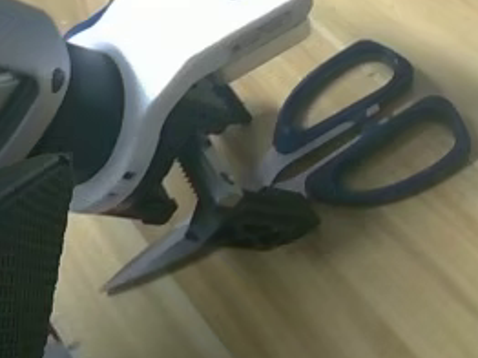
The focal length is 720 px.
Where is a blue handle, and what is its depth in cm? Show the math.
Position in the image: (290, 136)
Edge pixels: (274, 140), (398, 54)
Span in pixels = √((398 - 274)² + (140 - 54)²) = 151 px
Actual span ≈ 7.5 cm
Depth = focal length × actual span / span in pixels = 720 × 7.5 / 151 = 35.8 cm
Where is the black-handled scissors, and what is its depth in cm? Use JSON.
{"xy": [360, 125], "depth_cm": 34.1}
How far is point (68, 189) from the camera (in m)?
0.103
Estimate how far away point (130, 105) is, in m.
0.234
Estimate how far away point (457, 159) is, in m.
0.321
